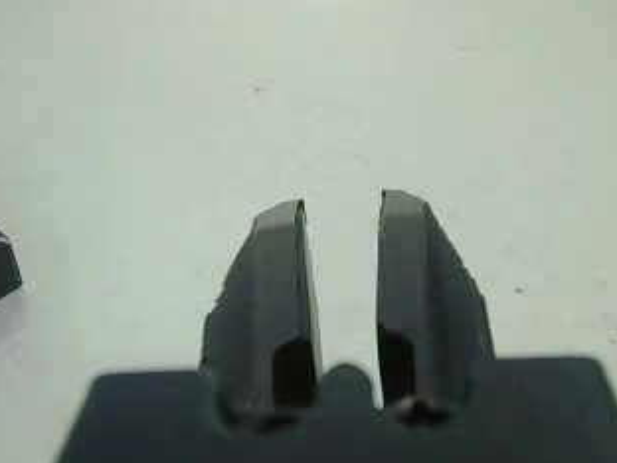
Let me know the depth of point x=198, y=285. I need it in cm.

Looks like 20.4 cm.

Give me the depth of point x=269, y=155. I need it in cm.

About 25.8 cm from the camera.

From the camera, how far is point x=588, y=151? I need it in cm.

Maybe 29.8 cm.

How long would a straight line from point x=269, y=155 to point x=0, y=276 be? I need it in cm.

Estimated: 11.5 cm.

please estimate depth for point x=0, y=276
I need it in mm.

It's about 185 mm away.

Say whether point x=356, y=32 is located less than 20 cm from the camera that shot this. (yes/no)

no

